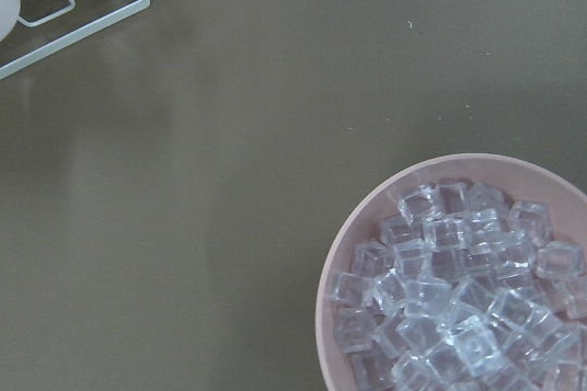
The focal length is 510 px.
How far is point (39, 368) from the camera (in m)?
0.387
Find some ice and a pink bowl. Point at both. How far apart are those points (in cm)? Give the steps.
Ice: at (560, 259), depth ≈ 34.1 cm
Pink bowl: at (582, 225), depth ≈ 32.8 cm
Gap in the image plane ≈ 2.6 cm
Depth gap = 34.1 − 32.8 = 1.3 cm
Total distance = √(gap in the image plane² + depth gap²) = √(2.6² + 1.3²) = 2.9 cm
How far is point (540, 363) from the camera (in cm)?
32.9
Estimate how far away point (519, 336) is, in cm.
32.8
